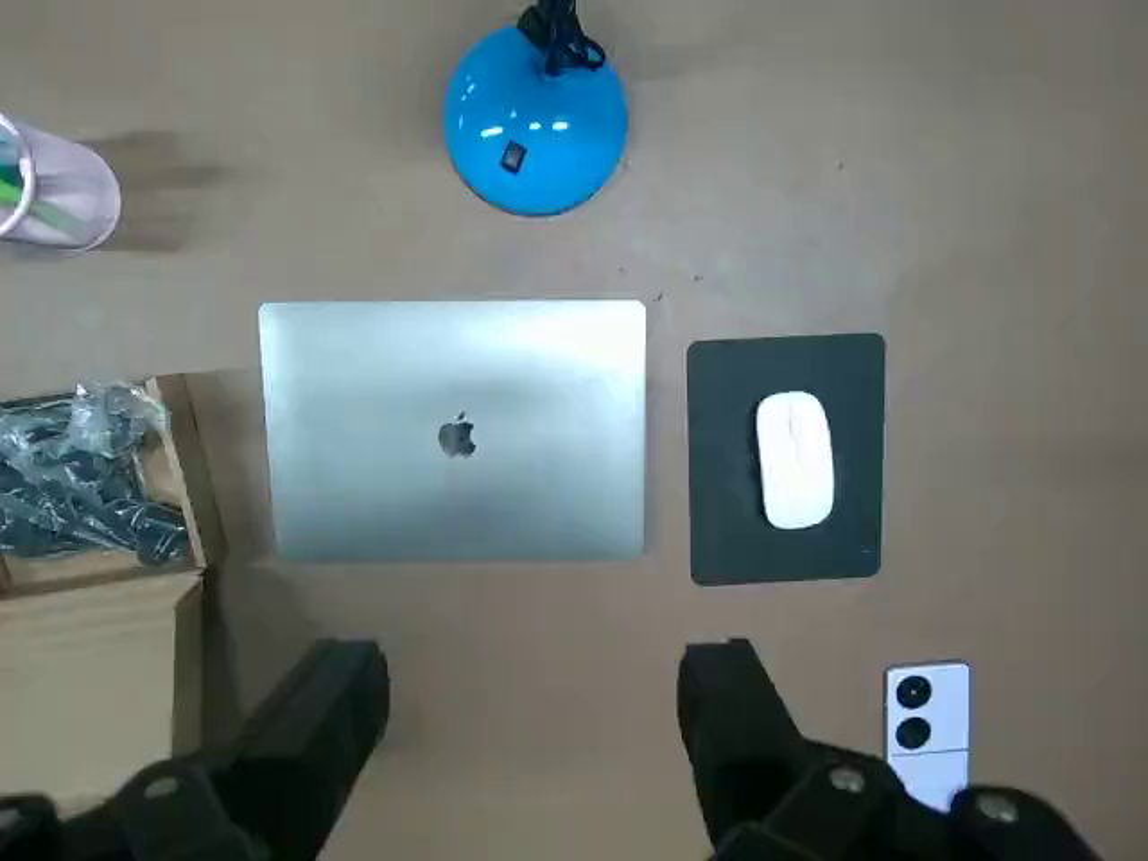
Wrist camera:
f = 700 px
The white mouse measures 2 in across.
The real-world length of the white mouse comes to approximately 4 in.
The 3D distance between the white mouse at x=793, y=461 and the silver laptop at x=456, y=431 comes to 11 in.
